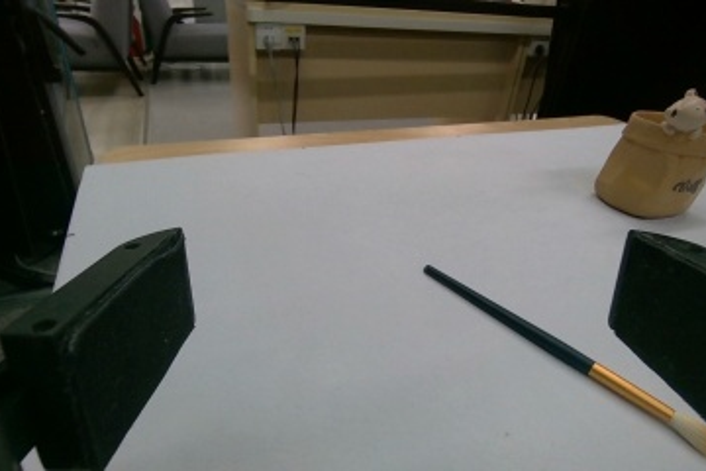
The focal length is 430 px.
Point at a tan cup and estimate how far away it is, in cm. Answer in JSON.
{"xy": [650, 181], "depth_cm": 35.4}
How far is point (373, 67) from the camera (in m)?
1.70
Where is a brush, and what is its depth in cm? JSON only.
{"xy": [693, 428], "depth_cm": 18.3}
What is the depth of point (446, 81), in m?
1.84
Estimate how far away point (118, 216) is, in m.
0.30
